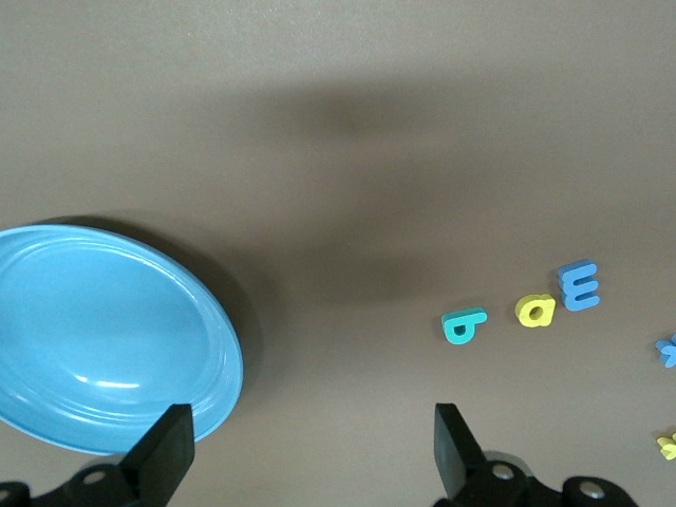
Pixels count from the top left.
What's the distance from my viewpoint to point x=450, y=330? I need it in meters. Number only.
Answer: 0.296
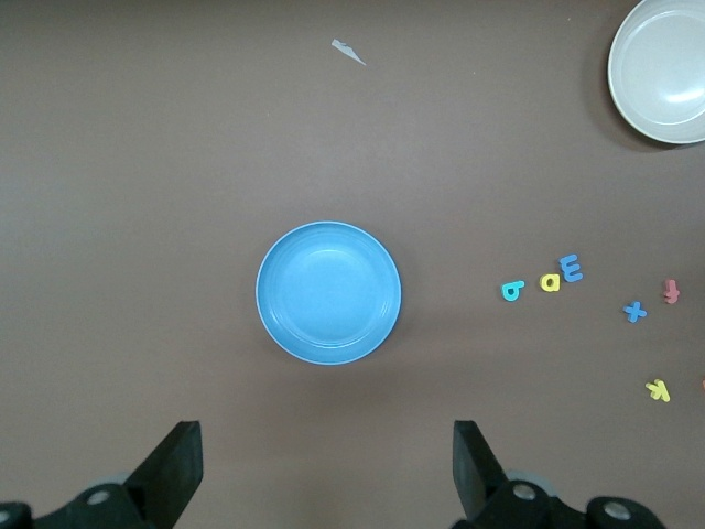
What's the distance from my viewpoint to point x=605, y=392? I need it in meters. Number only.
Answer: 0.607
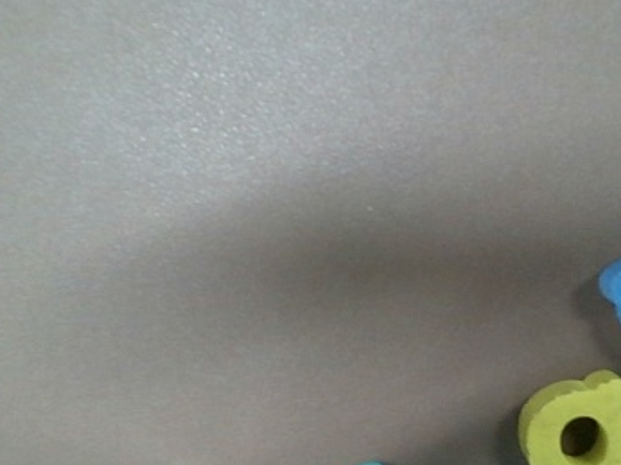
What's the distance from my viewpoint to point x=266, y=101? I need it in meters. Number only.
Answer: 0.146
